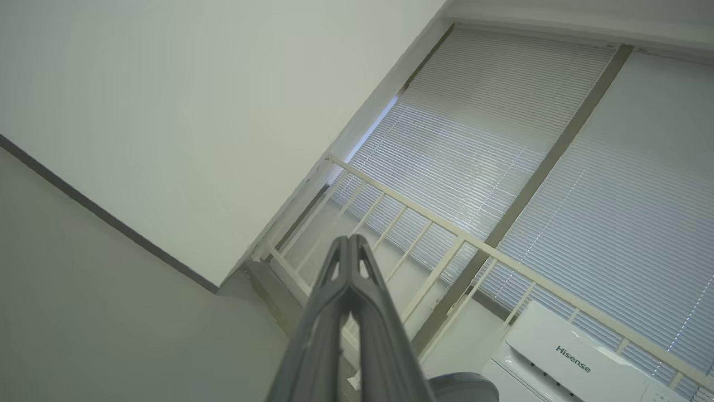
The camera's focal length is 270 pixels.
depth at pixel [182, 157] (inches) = 42.2
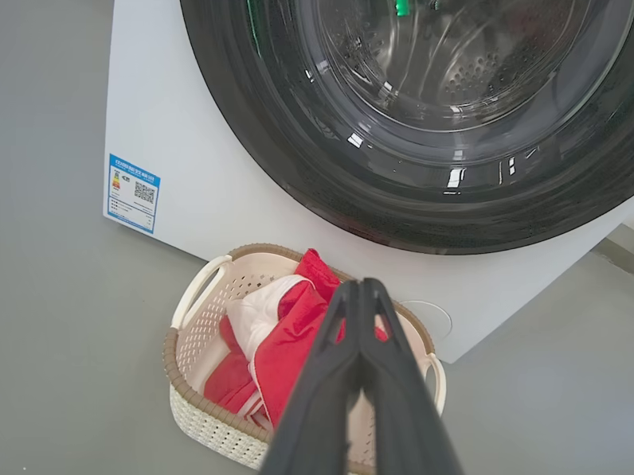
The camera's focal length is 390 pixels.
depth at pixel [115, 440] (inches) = 16.1
